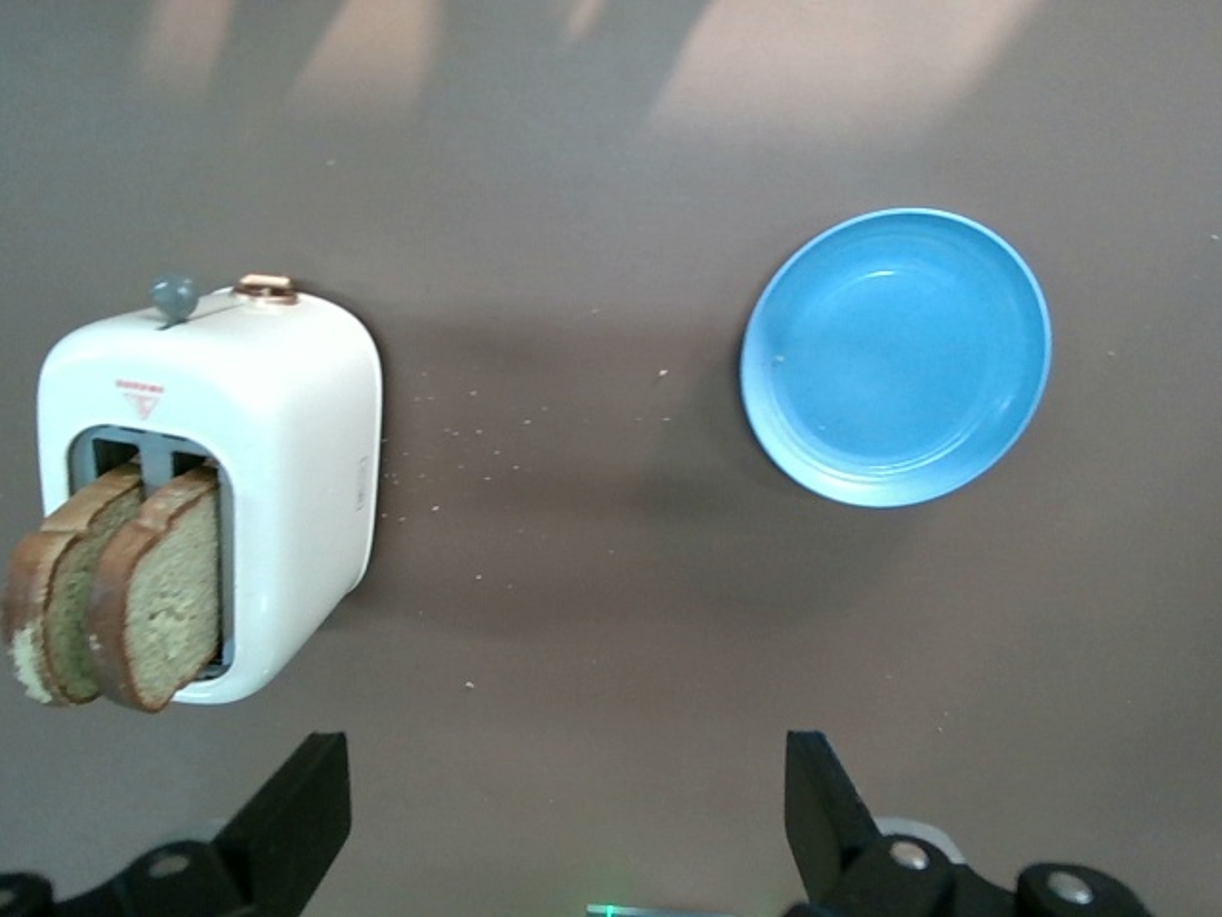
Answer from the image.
Would you say the blue plate is wider than 32 centimeters? (Y/N)
N
Can you measure the blue plate at column 898, row 344 to the white toaster at column 260, row 386 (centimeters)? Answer in a sentence.
The distance is about 39 centimeters.
